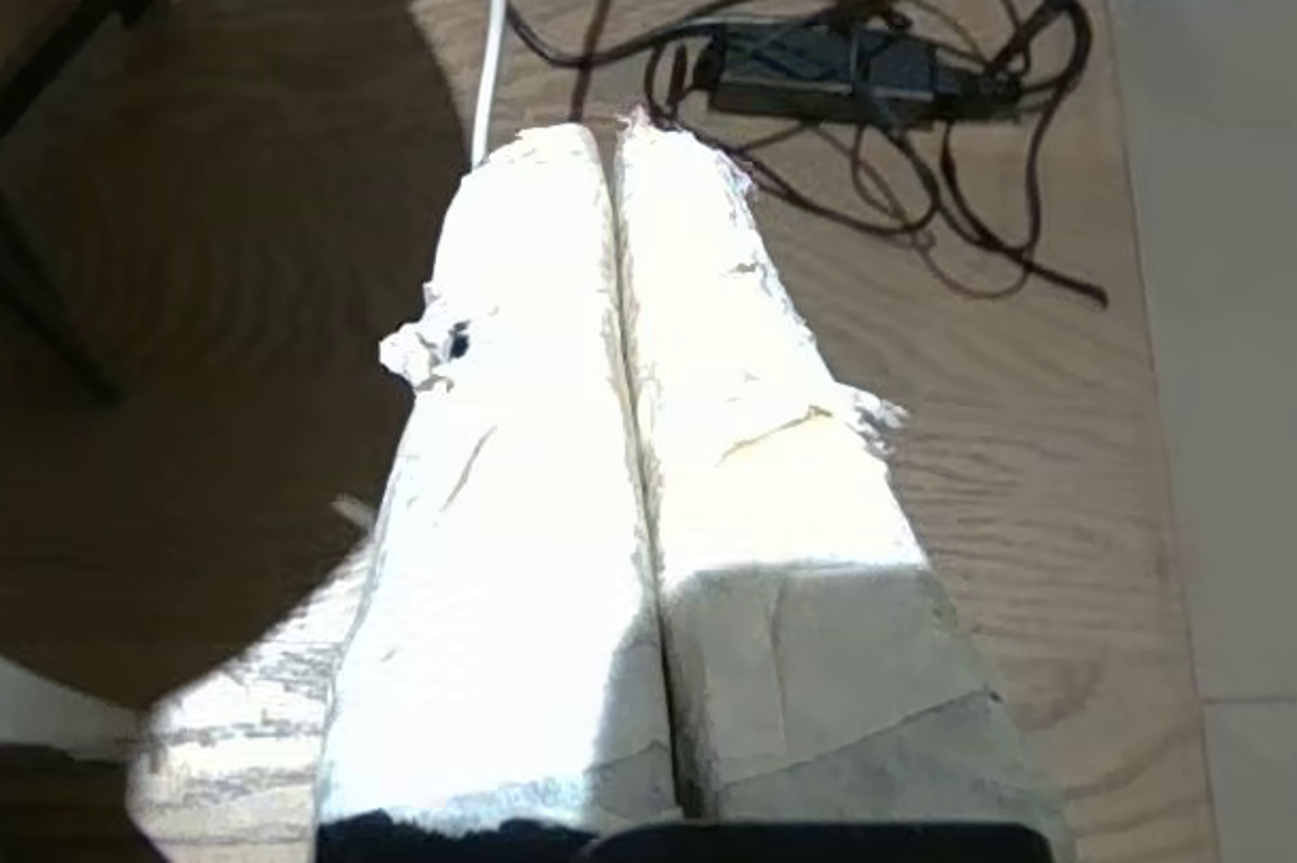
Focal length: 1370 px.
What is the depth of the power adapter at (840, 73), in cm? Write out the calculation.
True size ≈ 13.3 cm
Endpoints: (701, 62), (1019, 88)
Apparent size = √((1019 − 701)² + (88 − 62)²) = 319 px
Depth = focal length × true size / apparent size = 1370 × 13.3 / 319 = 57.1 cm
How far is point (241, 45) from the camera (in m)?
0.595
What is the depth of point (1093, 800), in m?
0.473
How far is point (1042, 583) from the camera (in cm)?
50.0
